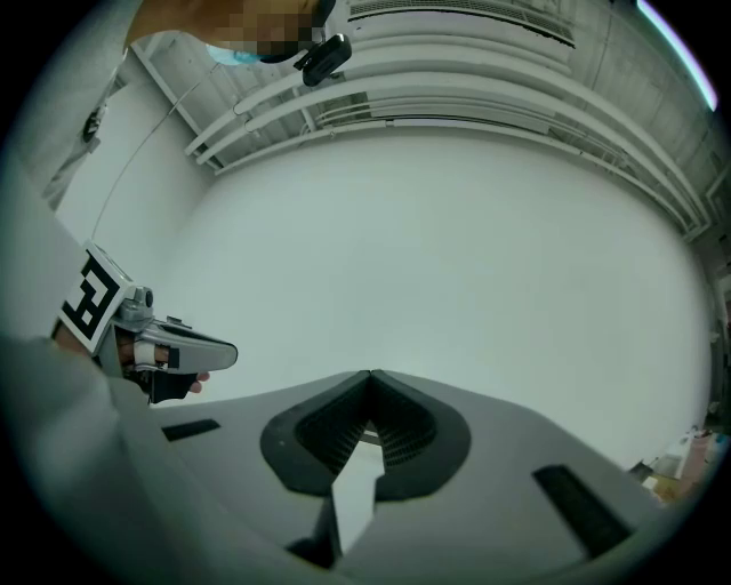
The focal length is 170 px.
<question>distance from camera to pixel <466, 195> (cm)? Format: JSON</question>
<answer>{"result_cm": 60.8}</answer>
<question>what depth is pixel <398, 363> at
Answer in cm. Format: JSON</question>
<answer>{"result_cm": 44.8}</answer>
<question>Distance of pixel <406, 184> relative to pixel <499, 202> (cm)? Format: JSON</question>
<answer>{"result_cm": 40.7}</answer>
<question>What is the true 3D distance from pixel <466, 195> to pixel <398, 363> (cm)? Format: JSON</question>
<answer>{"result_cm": 68.8}</answer>
